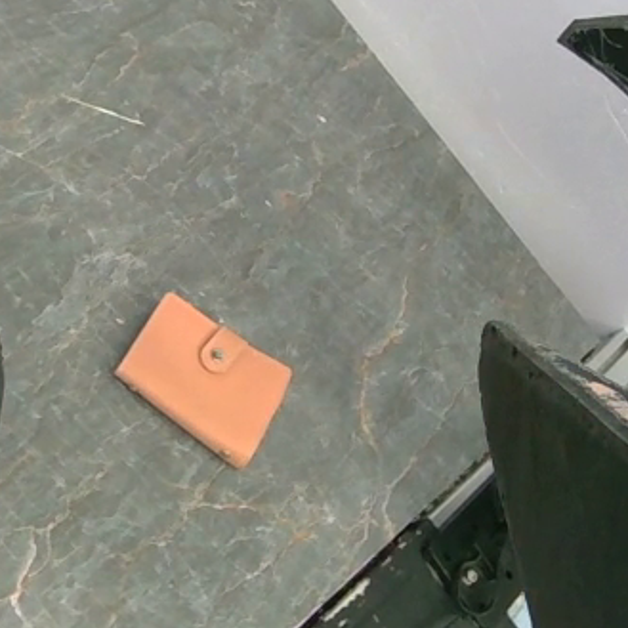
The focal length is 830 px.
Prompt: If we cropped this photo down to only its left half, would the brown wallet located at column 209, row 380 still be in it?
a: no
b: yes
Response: b: yes

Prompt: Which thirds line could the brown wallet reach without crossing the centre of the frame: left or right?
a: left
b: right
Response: a: left

